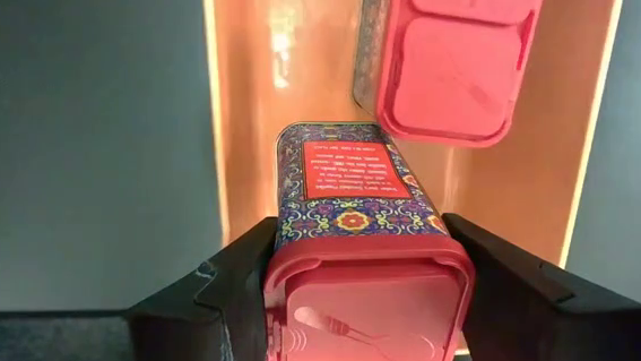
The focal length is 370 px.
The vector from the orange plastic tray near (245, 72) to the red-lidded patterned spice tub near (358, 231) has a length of 12.0 cm.
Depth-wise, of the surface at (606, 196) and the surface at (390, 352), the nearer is the surface at (390, 352).
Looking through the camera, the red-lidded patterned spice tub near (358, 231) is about 7.9 cm away.
